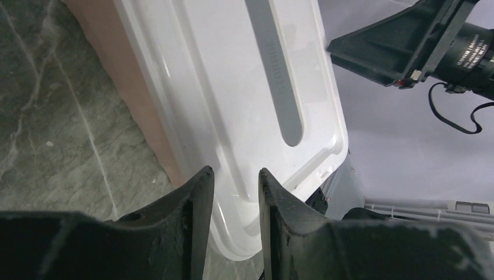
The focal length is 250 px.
fingertip-to-lid seen at 233,58 distance (cm)	8.4
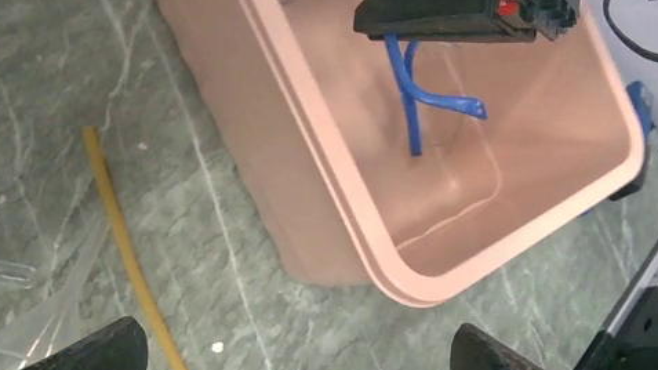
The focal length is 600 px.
fingertip-to-pink bin seen at 406,222 distance (cm)	30.5
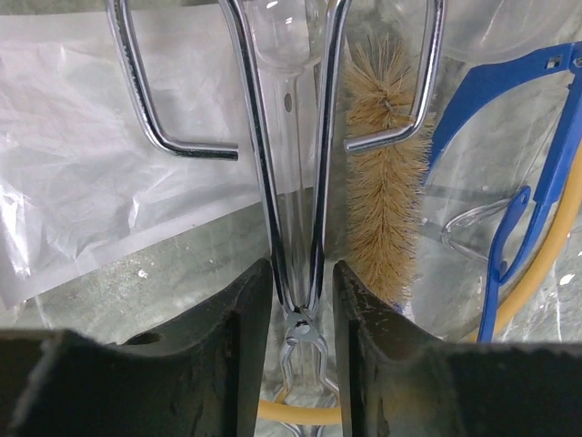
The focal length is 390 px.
fingertip-to-tan hose seen at 274,411 distance (cm)	7.7
